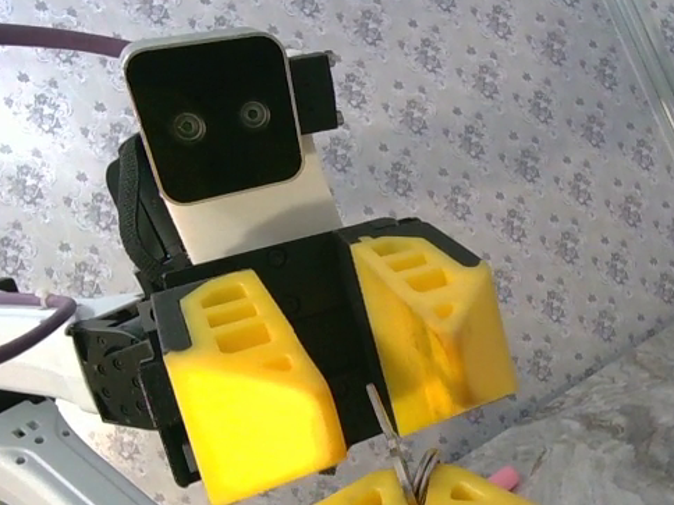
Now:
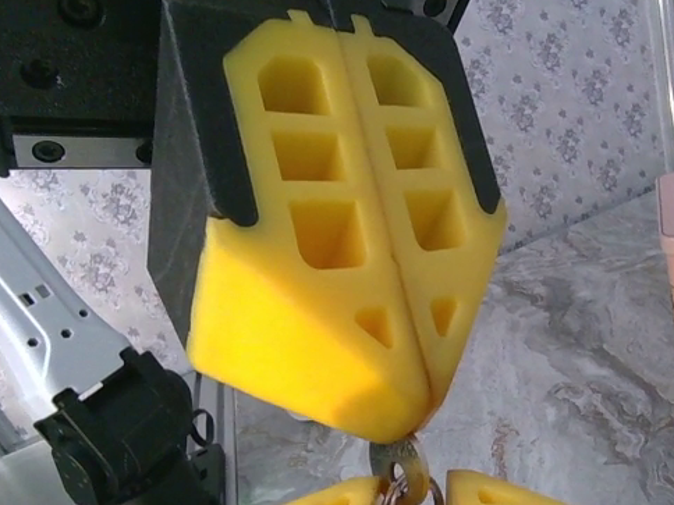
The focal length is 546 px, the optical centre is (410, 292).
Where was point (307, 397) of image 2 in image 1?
moved
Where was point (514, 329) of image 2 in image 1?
[600, 467]
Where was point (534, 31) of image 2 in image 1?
[560, 174]
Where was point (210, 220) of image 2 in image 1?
moved
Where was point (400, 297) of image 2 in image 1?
moved
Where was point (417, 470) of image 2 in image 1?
moved
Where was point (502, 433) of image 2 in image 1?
out of view
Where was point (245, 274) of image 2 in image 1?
moved
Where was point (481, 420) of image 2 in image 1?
out of view
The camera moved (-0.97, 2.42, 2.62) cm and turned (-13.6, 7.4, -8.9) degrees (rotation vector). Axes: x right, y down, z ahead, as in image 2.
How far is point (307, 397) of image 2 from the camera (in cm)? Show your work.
Same point in image 1: it moved, so can't triangulate
Depth ≈ 7.6 cm
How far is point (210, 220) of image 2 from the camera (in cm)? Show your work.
Same point in image 1: it moved, so can't triangulate
Depth ≈ 6.3 cm
